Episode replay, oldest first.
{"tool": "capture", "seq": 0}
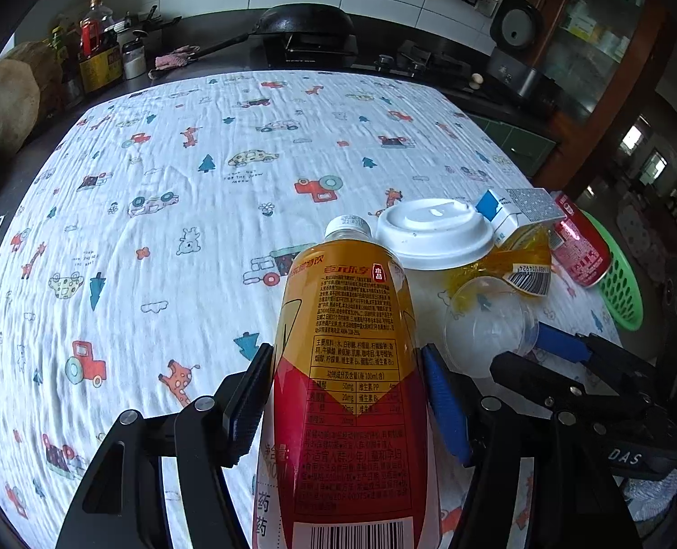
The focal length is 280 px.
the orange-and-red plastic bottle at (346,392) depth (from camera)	8.5 cm
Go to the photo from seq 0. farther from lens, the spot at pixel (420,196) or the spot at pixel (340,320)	the spot at pixel (420,196)
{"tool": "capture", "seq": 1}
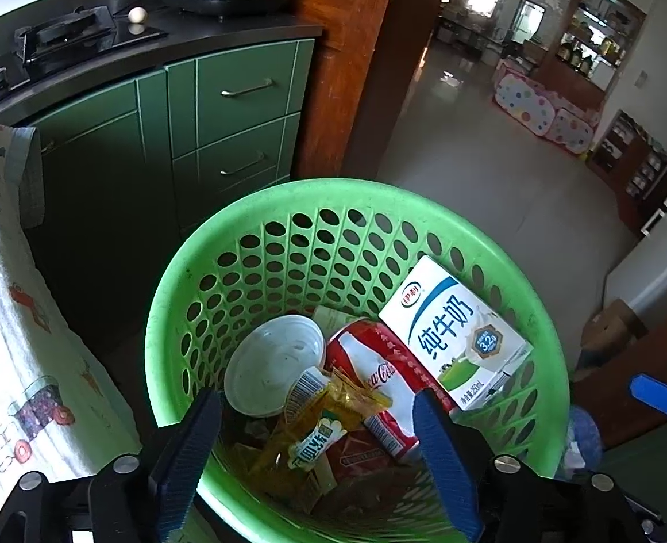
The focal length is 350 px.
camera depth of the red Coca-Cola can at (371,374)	24.7 cm
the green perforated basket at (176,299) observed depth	18.3 cm
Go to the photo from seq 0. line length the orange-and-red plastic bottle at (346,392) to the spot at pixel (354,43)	86.0 cm
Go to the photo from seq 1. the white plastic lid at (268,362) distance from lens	29.1 cm
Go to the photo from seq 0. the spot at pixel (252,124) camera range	29.7 cm
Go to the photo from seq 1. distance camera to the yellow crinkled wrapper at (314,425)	18.8 cm
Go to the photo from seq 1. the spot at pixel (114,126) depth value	48.3 cm
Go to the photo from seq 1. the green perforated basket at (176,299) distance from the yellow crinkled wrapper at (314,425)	10.6 cm
